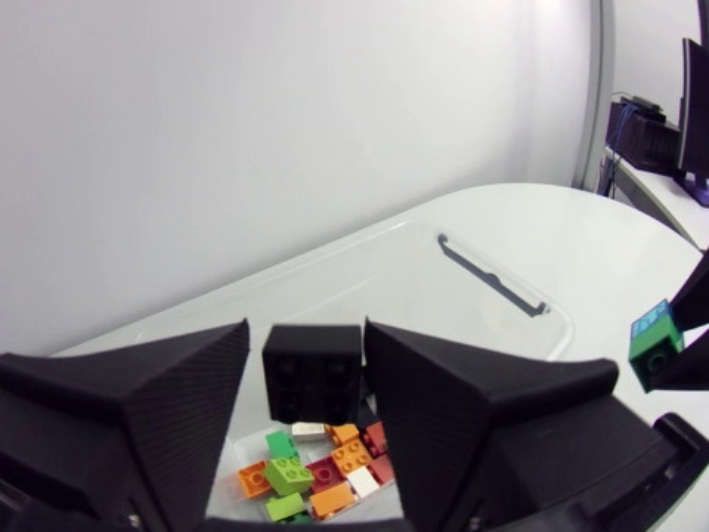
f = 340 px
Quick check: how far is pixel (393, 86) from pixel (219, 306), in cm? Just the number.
48.7

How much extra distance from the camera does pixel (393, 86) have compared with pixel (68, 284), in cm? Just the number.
17.0

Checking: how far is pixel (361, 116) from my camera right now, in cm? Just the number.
52.3

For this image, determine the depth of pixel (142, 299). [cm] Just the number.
45.0

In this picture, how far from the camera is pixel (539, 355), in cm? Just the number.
21.6

